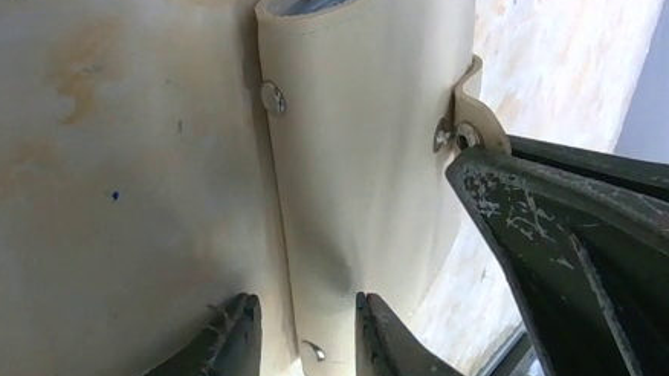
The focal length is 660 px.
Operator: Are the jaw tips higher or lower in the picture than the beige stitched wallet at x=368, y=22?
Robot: Lower.
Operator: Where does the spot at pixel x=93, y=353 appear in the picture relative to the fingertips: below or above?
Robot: Below.
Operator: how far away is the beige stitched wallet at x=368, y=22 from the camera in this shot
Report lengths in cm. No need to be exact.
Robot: Approximately 12 cm.
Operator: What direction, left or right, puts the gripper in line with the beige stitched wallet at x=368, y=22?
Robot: Right.
